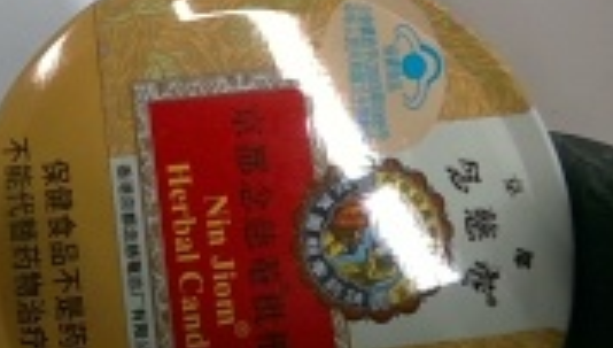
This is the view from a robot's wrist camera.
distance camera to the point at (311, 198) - 7.6 cm.
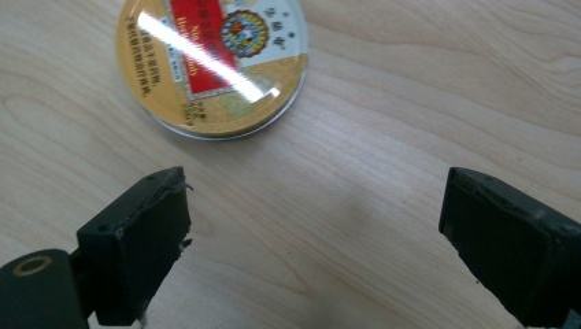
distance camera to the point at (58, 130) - 12.2 cm.
